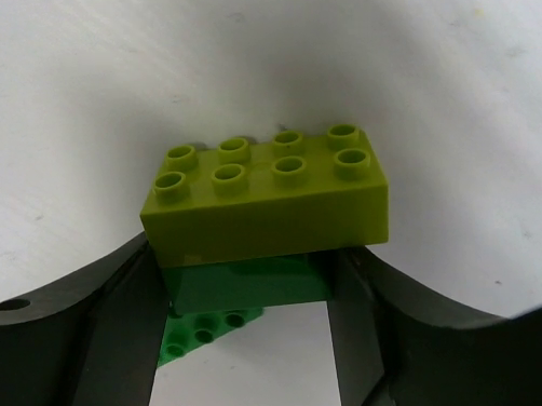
The true length of the darker green brick seen at <246, 284>, not its pixel size, is 4.8 cm.
Straight-line distance, the yellow-green brick seen at <265, 200> to the darker green brick seen at <246, 284>: 3.2 cm.
